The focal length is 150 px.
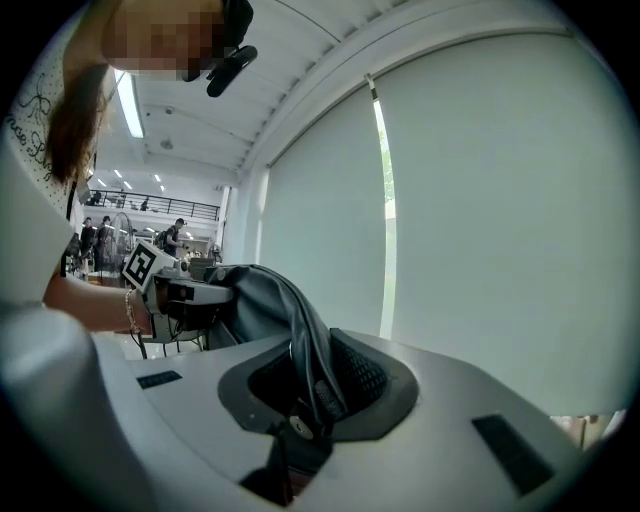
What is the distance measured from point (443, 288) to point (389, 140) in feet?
2.575

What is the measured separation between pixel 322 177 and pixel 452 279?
1.028m

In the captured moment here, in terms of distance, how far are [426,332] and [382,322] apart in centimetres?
20.3

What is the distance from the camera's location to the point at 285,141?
1.535 metres

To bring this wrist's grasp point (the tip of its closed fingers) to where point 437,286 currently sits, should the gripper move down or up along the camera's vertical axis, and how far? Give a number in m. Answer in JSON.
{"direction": "down", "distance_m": 0.071}

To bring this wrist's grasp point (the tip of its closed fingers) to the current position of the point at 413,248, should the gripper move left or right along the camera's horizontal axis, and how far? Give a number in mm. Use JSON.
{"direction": "right", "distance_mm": 400}

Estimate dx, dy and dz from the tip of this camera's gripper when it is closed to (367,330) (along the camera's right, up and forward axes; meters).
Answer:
(0.244, -0.331, 0.592)

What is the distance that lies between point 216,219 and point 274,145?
19.177 ft

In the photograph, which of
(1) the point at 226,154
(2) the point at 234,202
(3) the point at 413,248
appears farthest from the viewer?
(2) the point at 234,202

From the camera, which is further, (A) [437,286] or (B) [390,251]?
(B) [390,251]

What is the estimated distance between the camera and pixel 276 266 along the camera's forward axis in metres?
1.497

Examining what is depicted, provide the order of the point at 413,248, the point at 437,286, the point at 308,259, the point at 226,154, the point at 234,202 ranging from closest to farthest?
the point at 437,286 → the point at 413,248 → the point at 308,259 → the point at 226,154 → the point at 234,202

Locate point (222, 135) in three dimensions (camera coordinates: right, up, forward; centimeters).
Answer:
(-140.6, 171.0, 160.8)

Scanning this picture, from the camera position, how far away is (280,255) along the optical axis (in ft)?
4.775

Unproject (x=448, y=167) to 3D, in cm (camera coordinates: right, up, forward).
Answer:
(53.2, 36.1, 46.4)

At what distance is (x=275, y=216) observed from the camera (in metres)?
1.632

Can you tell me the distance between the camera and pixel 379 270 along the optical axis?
69.0 cm

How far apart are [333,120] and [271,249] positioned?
4.582 ft

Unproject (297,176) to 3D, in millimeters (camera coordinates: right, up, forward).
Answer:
(-221, 753, 1356)

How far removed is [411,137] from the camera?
0.577m

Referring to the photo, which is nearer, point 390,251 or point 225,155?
point 390,251

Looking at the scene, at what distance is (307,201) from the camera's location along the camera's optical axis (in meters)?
1.183

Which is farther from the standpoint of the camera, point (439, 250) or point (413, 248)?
point (413, 248)

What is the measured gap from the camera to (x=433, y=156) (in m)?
0.507

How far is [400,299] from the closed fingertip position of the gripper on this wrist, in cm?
63.0

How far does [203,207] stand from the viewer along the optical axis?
17.850 feet

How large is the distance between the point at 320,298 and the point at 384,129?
111.9 centimetres
